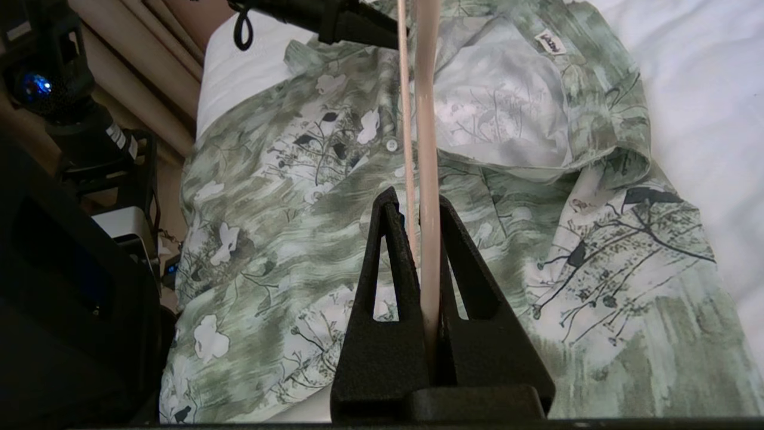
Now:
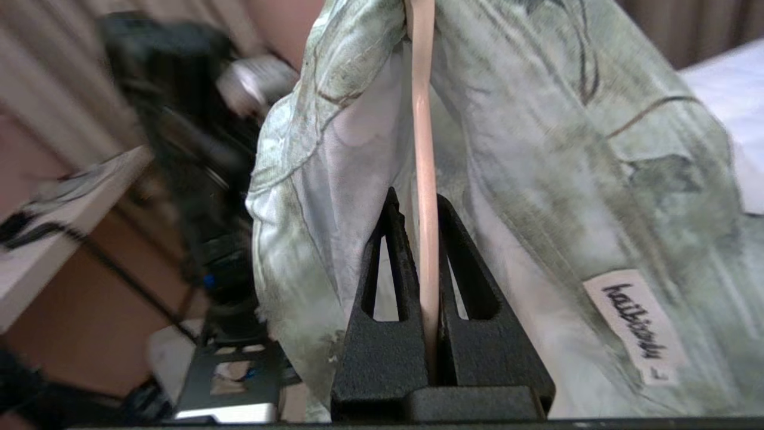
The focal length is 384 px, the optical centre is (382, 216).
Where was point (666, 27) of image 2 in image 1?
out of view
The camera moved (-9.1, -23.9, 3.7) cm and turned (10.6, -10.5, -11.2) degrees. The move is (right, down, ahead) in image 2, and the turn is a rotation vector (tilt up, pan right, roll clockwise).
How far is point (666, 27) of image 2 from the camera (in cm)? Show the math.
In image 1: out of view, so can't triangulate
Estimated depth ≈ 102.0 cm
